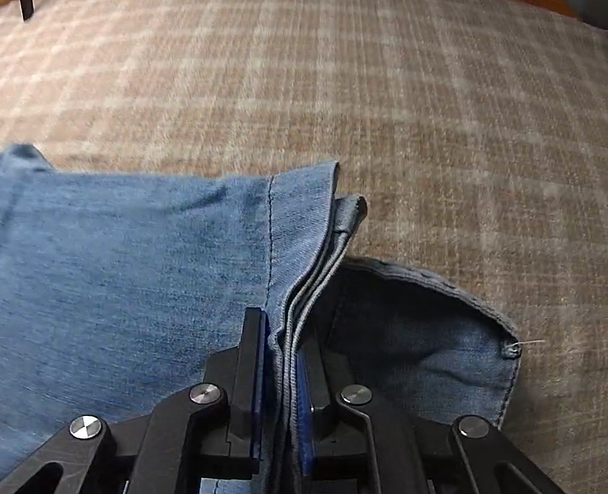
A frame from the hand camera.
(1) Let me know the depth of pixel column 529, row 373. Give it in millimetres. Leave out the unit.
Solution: 158
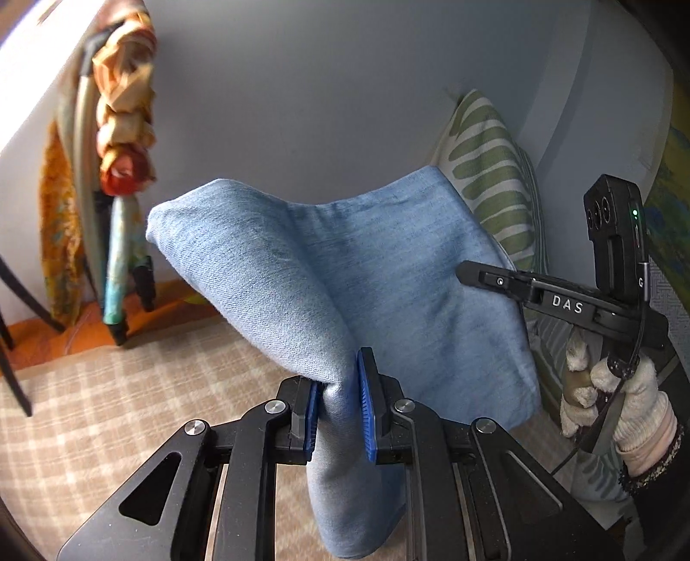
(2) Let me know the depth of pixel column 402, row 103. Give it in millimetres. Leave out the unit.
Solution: 347
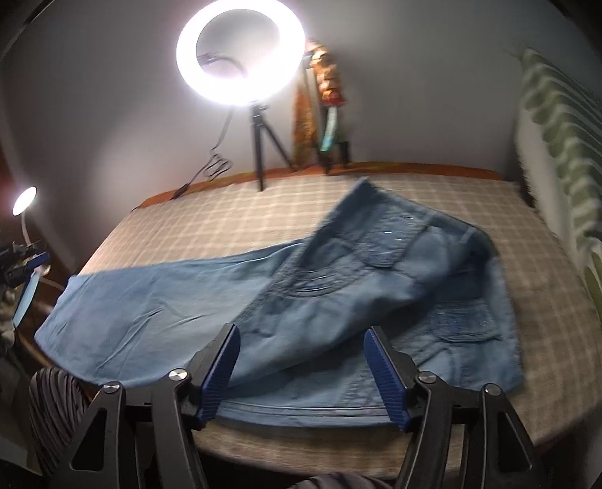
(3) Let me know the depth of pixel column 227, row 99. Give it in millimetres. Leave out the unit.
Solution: 454
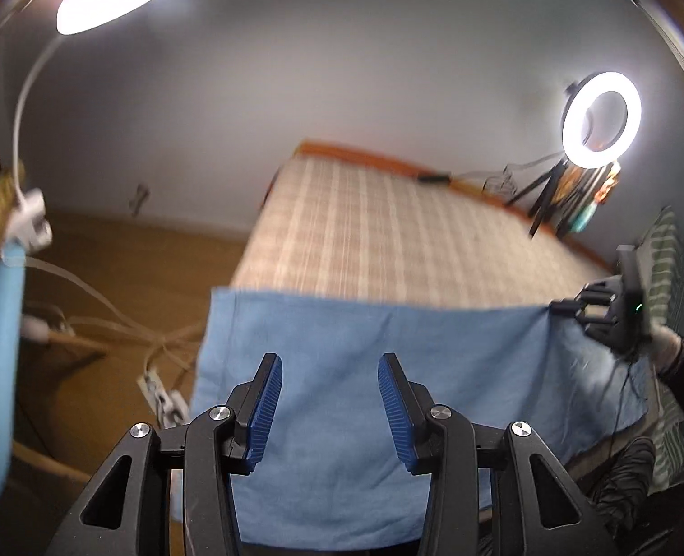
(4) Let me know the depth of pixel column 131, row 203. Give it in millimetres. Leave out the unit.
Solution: 632
